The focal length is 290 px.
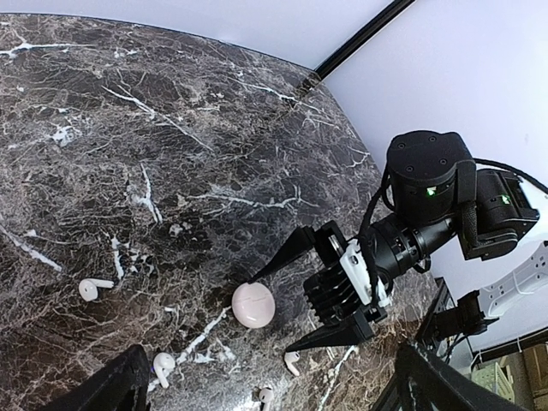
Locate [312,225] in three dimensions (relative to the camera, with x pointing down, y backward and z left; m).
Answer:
(0.028, -0.439, -0.070)

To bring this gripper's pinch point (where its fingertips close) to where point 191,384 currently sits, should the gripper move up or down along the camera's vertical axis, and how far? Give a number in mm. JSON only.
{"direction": "down", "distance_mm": 104}

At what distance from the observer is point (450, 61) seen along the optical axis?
61.3 centimetres

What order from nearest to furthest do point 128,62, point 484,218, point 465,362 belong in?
point 484,218 → point 128,62 → point 465,362

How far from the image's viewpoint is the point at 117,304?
219 mm

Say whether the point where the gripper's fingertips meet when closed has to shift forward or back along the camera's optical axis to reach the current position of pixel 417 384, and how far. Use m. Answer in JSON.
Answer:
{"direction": "back", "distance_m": 0.017}

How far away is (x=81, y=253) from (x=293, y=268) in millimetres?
250

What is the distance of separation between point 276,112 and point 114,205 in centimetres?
36.1

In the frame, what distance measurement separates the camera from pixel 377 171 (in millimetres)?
721

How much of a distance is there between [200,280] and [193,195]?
0.10 m

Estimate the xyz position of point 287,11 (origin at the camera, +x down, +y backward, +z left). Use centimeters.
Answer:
(-44.7, -57.1, -4.7)

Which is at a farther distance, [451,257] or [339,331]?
[451,257]

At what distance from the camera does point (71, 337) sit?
0.18m

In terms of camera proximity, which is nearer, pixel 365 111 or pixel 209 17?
pixel 209 17

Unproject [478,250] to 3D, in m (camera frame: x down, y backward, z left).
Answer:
(0.040, -0.217, -0.192)

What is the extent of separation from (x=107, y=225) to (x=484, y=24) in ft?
3.01

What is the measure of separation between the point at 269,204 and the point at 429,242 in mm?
219

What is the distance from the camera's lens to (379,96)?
2.537 feet

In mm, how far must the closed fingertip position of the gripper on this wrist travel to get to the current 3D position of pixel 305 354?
257

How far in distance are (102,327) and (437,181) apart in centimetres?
28.3

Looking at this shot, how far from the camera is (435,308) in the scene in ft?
1.92

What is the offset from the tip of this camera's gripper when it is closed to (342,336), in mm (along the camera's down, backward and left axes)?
(60, -143, -64)

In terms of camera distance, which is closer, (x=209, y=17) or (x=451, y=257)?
(x=209, y=17)

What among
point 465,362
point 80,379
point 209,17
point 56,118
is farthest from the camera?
point 465,362

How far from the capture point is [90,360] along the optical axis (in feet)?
0.59

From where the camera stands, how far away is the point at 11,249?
17.6 cm

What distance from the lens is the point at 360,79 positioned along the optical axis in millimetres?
805
